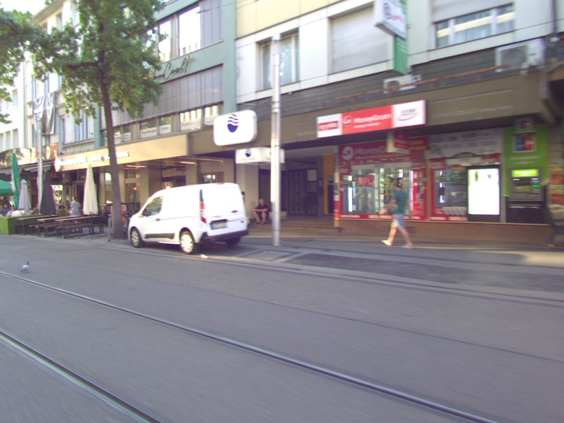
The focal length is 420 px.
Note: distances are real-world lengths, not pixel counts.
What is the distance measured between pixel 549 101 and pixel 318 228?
309 inches

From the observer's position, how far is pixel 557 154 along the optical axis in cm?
1043

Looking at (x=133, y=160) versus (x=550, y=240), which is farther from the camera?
(x=133, y=160)

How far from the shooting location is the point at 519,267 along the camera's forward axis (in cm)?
795

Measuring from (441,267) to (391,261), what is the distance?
100 cm

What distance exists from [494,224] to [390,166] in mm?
3314

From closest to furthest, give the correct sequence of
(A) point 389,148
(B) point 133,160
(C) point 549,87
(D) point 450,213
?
(C) point 549,87
(A) point 389,148
(D) point 450,213
(B) point 133,160

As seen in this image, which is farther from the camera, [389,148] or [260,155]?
[260,155]

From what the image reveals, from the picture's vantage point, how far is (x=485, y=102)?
9.10 m

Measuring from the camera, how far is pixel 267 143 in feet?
42.2

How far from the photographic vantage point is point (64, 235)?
57.0 ft

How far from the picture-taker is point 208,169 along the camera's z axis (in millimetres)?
18323

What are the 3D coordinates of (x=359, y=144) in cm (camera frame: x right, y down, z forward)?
(253, -215, 1372)

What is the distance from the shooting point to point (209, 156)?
16133 mm

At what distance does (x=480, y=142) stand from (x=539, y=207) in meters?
2.16

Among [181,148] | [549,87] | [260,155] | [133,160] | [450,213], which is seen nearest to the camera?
[549,87]

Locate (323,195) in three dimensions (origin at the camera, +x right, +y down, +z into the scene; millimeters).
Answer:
(1781, -666, 17862)

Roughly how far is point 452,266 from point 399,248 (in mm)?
2399

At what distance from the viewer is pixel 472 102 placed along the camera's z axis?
9.23 m

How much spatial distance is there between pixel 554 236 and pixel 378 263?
5.03 m

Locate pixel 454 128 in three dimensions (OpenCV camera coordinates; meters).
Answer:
(4.70, -2.22, 11.56)

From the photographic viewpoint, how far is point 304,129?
39.5 feet

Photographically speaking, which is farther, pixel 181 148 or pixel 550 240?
pixel 181 148
